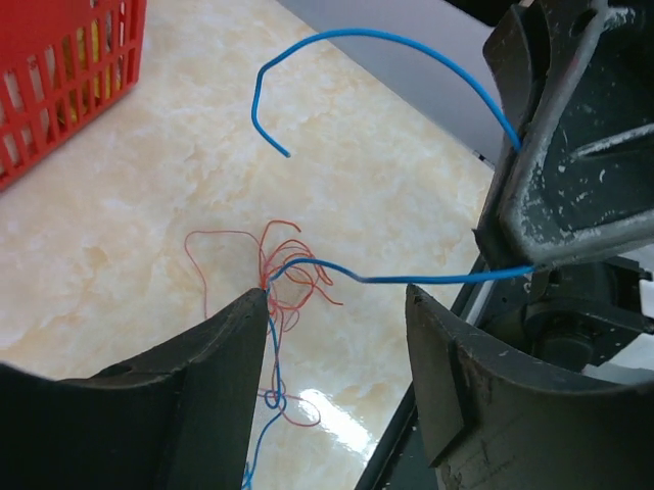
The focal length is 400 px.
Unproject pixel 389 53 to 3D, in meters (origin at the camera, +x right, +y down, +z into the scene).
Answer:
(0.087, -0.290, 0.598)

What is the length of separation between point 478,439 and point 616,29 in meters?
0.122

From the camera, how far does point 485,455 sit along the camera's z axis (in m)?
0.068

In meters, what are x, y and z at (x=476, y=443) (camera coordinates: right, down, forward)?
(0.026, 0.036, 0.072)

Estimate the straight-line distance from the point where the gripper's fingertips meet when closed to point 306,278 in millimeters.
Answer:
231

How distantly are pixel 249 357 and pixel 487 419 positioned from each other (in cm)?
7.2

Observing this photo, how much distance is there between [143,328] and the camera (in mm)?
310

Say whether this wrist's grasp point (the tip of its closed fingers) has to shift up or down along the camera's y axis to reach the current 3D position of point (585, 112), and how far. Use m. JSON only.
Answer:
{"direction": "up", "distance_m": 0.055}

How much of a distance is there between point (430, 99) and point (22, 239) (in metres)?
0.538

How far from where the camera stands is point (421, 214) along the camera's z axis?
467mm

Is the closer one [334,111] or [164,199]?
[164,199]

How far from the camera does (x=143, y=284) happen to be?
0.325 meters

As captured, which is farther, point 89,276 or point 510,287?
point 510,287

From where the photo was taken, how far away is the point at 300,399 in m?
0.325

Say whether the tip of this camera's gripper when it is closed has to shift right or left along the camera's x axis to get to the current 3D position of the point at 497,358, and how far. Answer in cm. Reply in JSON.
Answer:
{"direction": "right", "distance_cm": 3.4}

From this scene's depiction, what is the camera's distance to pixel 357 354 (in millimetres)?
359

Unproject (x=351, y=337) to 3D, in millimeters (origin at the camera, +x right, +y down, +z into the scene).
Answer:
(17, 84, 365)

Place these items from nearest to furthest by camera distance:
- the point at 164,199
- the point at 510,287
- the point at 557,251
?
the point at 557,251, the point at 164,199, the point at 510,287

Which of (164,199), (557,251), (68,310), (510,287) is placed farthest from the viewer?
(510,287)

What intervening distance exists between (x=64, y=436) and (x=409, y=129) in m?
0.537

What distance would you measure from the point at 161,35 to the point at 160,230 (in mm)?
262

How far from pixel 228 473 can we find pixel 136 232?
0.958 feet

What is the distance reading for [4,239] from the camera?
0.306 meters

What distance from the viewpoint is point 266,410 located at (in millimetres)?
312

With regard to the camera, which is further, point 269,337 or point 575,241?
point 269,337

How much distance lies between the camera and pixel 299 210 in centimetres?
41.2

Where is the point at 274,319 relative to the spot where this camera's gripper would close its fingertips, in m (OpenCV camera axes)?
(-0.052, 0.045, 0.200)
